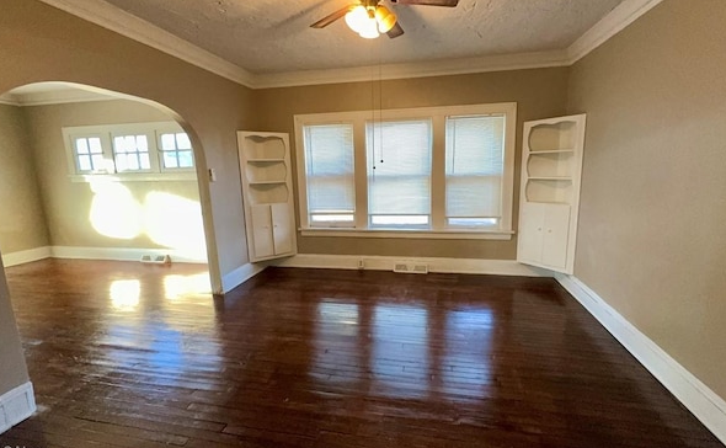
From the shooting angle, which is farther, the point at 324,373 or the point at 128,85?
the point at 128,85

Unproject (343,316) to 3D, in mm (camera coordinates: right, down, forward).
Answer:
(-178, 915, 3131)

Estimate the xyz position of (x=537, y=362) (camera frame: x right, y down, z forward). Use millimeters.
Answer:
(1295, 1023, 2290)

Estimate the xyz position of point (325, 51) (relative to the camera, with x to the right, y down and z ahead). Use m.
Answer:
(-0.39, -1.86, 3.39)

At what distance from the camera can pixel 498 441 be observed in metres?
1.65

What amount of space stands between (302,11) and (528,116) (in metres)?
2.76

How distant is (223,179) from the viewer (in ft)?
12.6

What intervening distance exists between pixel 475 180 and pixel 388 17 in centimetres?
241

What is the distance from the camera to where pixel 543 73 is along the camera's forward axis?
3.58 metres

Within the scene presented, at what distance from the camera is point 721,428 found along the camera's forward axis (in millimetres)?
1585

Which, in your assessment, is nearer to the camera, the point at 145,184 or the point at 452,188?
the point at 452,188

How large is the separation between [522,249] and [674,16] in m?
2.57

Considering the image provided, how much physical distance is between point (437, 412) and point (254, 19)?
3215mm

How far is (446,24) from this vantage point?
2.75 meters

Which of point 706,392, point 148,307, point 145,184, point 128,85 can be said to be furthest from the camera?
point 145,184

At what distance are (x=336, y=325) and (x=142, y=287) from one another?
279cm

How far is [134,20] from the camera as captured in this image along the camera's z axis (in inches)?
104

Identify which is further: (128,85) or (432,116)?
(432,116)

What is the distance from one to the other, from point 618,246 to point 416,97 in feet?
8.89

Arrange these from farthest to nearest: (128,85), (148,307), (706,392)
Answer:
(148,307), (128,85), (706,392)

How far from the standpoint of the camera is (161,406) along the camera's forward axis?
6.65 ft

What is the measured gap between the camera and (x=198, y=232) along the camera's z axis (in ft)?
16.5

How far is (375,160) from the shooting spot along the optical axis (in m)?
4.26
